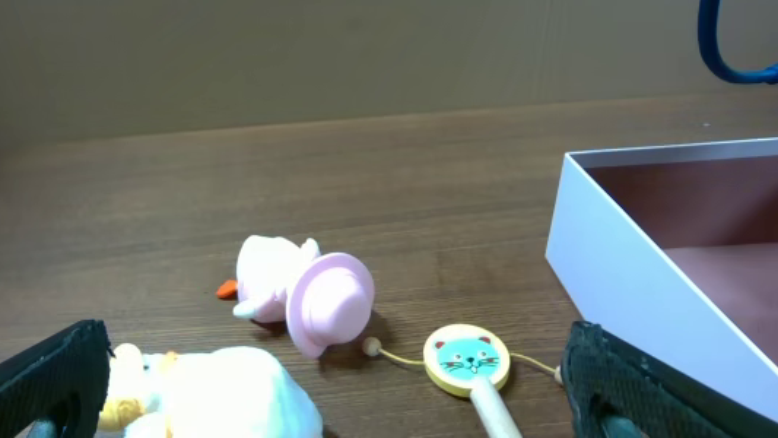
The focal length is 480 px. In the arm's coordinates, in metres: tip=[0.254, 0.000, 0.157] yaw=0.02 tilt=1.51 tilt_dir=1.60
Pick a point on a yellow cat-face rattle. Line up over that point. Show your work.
Yellow cat-face rattle: pixel (467, 359)
Going straight down, the gripper lands: below the picture
Error right in the picture: about 0.065 m
Error up in the picture: about 0.124 m
Picture right, in the arm's axes = (cos(yaw), sin(yaw)) = (cos(0.02), sin(0.02)) = (1.000, 0.020)
Picture up, in the arm's axes = (-sin(yaw), cos(yaw)) = (-0.020, 1.000)
Move = error right * picture right + error up * picture up = 0.065 * (1.000, 0.020) + 0.124 * (-0.020, 1.000) = (0.063, 0.125) m
New position = tip + move = (0.254, 0.000) + (0.063, 0.125) = (0.317, 0.125) m
Distance to move = sqrt(0.063^2 + 0.125^2) = 0.140 m
Lined up before moving (within 0.02 m)? 0.140 >= 0.02, so no
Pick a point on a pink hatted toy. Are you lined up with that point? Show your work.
Pink hatted toy: pixel (307, 295)
Going straight down, the gripper lands: below the picture
Error right in the picture: about -0.027 m
Error up in the picture: about 0.142 m
Picture right, in the arm's axes = (cos(yaw), sin(yaw)) = (cos(0.02), sin(0.02)) = (1.000, 0.020)
Picture up, in the arm's axes = (-sin(yaw), cos(yaw)) = (-0.020, 1.000)
Move = error right * picture right + error up * picture up = -0.027 * (1.000, 0.020) + 0.142 * (-0.020, 1.000) = (-0.030, 0.141) m
New position = tip + move = (0.254, 0.000) + (-0.030, 0.141) = (0.224, 0.141) m
Distance to move = sqrt((-0.030)^2 + 0.141^2) = 0.144 m
Lined up (within 0.02 m)? 0.144 >= 0.02, so no
